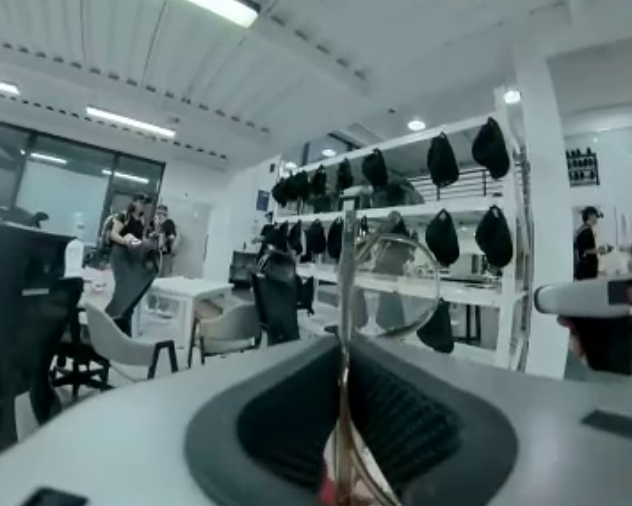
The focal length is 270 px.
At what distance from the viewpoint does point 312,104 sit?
9.399 feet

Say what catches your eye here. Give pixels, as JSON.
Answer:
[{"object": "glasses", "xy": [344, 287]}]

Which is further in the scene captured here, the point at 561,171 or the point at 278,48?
the point at 278,48

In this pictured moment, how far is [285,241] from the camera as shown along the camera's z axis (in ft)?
7.278

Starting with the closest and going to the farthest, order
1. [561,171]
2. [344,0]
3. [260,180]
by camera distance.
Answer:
[561,171], [344,0], [260,180]

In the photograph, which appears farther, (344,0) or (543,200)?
(344,0)

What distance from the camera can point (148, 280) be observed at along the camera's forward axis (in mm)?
1621

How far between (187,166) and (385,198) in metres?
3.882

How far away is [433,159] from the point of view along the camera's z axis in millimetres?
1195

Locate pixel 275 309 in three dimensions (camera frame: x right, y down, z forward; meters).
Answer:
(-0.249, 0.345, 1.647)

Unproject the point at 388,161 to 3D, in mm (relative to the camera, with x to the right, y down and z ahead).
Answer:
(507, -632, 1740)

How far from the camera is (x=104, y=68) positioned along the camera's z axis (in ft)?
7.168

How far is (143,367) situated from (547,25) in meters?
3.238

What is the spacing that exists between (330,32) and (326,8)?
0.862ft

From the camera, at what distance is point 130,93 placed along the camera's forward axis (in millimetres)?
2586

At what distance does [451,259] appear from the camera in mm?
1173

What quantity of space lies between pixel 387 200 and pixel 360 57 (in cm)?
144.7

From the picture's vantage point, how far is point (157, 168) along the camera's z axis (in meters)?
4.235
